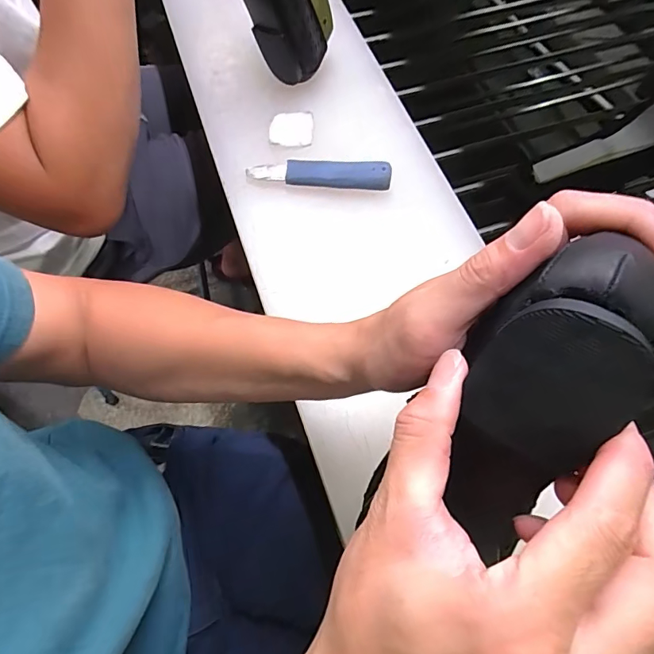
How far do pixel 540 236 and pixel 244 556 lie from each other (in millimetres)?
400

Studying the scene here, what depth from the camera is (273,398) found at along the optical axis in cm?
31.6

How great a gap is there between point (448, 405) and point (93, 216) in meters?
0.367

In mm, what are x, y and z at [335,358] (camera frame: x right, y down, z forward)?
(5, 18, 262)

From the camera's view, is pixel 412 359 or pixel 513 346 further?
pixel 412 359

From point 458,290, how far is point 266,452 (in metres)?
0.354

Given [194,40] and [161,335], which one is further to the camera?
[194,40]

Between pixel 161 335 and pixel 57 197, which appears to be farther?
pixel 57 197

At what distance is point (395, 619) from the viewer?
0.156 m

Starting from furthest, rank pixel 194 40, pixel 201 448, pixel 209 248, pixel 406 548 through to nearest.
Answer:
pixel 209 248
pixel 194 40
pixel 201 448
pixel 406 548

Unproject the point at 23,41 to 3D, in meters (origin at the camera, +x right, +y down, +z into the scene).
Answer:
(-0.287, -0.270, 0.429)

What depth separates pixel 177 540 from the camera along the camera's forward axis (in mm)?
378

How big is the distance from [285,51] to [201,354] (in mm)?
404

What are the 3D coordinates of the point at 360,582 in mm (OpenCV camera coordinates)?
(13, 98, 174)

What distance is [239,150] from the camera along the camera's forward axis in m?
0.520

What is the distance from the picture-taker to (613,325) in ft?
0.488

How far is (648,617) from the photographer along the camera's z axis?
14.0cm

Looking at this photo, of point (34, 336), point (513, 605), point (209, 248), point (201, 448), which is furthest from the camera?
point (209, 248)

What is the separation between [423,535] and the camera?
17.1 cm

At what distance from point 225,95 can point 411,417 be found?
532 mm

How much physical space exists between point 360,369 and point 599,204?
13.5 cm

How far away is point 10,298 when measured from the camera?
10.70 inches

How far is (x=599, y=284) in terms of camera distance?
0.535ft
